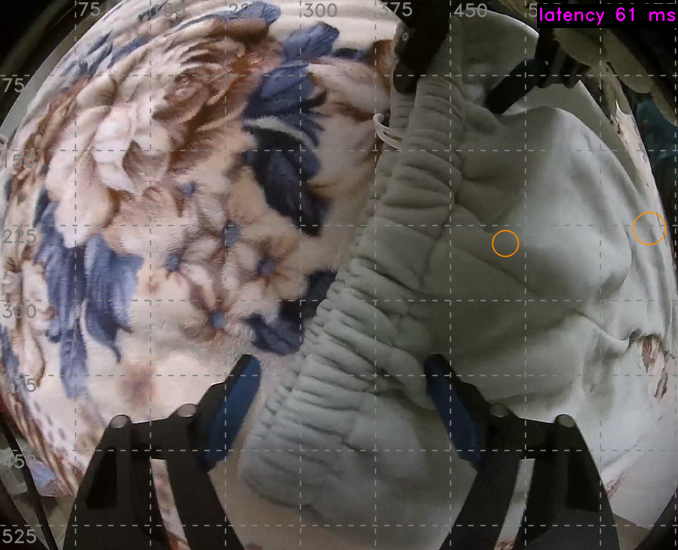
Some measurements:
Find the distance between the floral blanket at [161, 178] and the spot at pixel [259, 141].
5.3 centimeters
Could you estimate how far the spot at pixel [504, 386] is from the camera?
8.8 centimeters
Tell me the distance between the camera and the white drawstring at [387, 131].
10.5 centimeters
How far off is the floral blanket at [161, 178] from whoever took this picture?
9.7 centimeters
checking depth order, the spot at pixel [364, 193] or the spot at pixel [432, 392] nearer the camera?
the spot at pixel [432, 392]
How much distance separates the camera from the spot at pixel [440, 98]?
9.2 centimeters
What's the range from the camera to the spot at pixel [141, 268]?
9.7 centimeters
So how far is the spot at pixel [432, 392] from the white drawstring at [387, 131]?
11.5 centimeters
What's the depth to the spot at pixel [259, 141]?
10.2 centimeters
